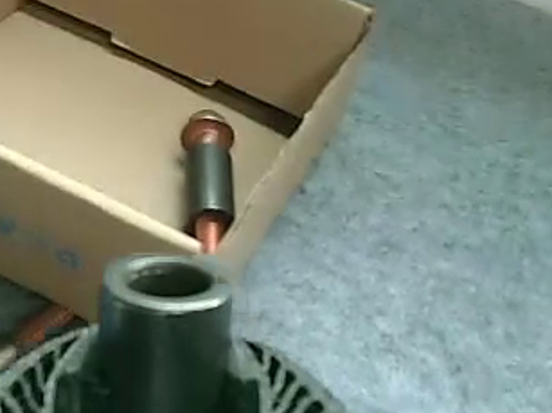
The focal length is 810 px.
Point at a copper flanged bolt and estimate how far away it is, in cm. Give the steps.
Position in the image: (207, 135)
Edge pixels: (187, 181), (232, 181)
Span in the image = 232 - 187 = 45 px
Real span ≈ 1.6 cm
Distance = focal length × real span / span in the image = 810 × 1.6 / 45 = 28.8 cm
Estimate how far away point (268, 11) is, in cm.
32.1
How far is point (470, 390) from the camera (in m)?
0.260
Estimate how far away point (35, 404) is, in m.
0.103
